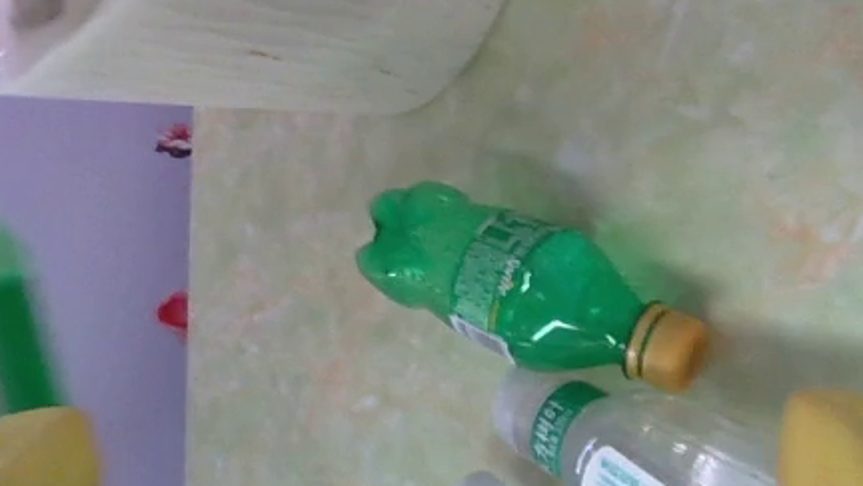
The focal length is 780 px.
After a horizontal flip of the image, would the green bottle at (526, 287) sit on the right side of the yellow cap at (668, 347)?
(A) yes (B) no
A
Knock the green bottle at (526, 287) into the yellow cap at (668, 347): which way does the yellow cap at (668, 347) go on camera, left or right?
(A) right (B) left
A
